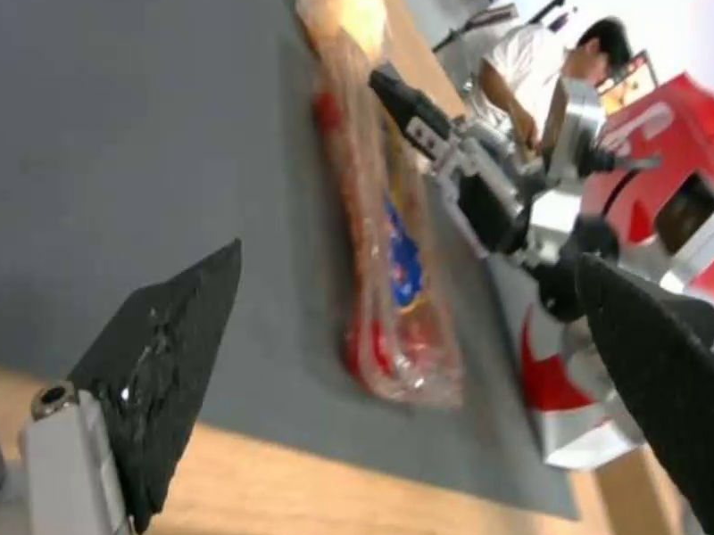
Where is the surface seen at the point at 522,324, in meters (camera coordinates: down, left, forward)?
(0.053, -0.207, 0.538)

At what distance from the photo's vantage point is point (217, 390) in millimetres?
178

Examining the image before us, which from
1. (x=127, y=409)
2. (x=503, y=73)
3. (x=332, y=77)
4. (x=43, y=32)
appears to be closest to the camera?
(x=127, y=409)

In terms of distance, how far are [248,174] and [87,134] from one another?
0.083m

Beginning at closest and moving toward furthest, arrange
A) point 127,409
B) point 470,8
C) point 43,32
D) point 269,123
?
point 127,409
point 43,32
point 269,123
point 470,8

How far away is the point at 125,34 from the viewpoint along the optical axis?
7.94 inches

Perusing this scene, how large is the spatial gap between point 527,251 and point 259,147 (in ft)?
0.603

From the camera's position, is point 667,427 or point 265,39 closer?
point 667,427

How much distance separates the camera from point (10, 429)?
0.121 meters

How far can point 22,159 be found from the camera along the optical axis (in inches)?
5.78

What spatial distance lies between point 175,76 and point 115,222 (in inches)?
3.12

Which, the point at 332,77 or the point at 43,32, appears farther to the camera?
the point at 332,77

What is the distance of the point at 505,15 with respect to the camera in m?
2.215

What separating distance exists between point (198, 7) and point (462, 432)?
29.8cm

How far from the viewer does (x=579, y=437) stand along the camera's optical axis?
1.564ft

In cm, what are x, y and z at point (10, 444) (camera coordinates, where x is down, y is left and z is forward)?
(3.6, 9.4, 11.9)

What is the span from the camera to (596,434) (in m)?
0.479

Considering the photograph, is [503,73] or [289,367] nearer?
[289,367]

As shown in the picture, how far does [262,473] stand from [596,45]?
90.74 inches

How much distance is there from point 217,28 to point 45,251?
0.159 m

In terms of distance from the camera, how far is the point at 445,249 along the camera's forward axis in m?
0.469

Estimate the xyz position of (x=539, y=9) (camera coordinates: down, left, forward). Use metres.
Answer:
(-1.456, -1.367, 3.193)

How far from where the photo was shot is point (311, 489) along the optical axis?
0.659ft
